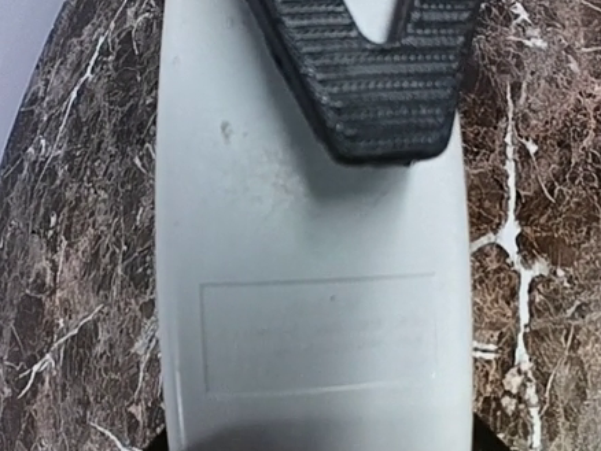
(1) I'd like the distance from the camera to the spot at <557, 447>.
Solution: Roughly 21.7 centimetres.
(2) Which is closer: the spot at <548, 33>, the spot at <228, 132>?
Solution: That would be the spot at <228, 132>.
(3) From the camera, how far is the spot at <54, 162>?
Solution: Close to 46.8 centimetres.
(4) For this image, determine the depth of the spot at <198, 313>.
Solution: The depth is 7.2 centimetres.
